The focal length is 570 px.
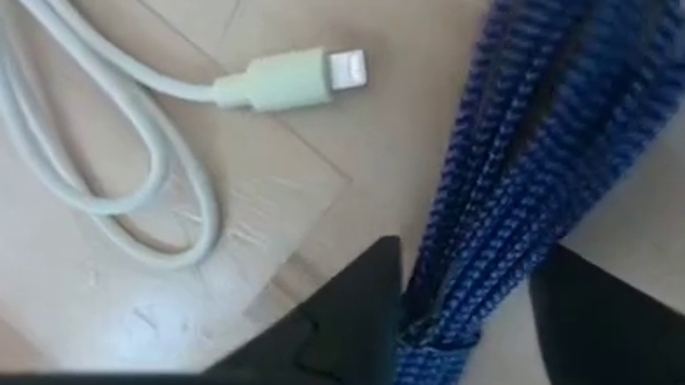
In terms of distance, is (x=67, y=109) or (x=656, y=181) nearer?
(x=656, y=181)

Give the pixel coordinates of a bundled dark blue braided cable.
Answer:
(556,91)

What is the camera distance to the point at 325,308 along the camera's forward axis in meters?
0.076

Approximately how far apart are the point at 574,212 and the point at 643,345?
0.030 metres

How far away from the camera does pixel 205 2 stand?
109 mm

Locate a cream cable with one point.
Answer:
(84, 125)

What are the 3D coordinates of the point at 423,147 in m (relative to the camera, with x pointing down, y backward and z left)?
(-0.008, -0.104, -0.015)

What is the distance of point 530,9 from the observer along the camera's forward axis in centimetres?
8.2

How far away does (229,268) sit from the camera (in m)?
0.128

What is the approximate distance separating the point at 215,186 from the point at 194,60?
0.084ft

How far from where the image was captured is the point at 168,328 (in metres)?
0.139

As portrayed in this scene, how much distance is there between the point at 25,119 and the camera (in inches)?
5.21

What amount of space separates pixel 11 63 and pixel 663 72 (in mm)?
127

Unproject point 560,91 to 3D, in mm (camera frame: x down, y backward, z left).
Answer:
(-15, -81, -33)

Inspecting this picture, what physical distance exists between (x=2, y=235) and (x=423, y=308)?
0.346 ft

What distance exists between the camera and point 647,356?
6.1 centimetres

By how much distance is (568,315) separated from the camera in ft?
0.270

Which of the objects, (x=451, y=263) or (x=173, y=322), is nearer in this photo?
(x=451, y=263)

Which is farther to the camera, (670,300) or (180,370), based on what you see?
(180,370)
